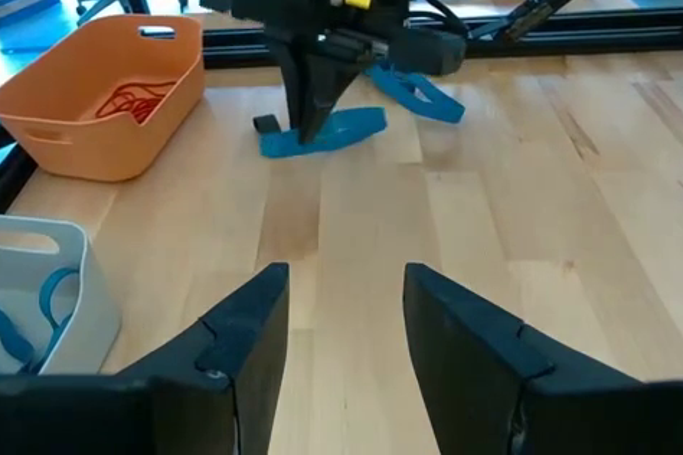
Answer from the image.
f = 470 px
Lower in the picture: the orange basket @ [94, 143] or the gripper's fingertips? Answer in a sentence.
In the picture, the gripper's fingertips appear lower than the orange basket @ [94, 143].
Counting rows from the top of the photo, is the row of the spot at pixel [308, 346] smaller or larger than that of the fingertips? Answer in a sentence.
The row number is larger for the spot at pixel [308, 346].
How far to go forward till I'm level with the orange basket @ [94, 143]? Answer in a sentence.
Measured along the approach axis, the fingertips are short of the orange basket by 288 mm.
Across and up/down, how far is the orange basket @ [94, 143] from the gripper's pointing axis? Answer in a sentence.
The alignment correction needed for the orange basket @ [94, 143] in the gripper frame is 192 mm left and 33 mm down.
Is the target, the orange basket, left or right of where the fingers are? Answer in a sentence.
In this image, the orange basket sits on the gripper's left.
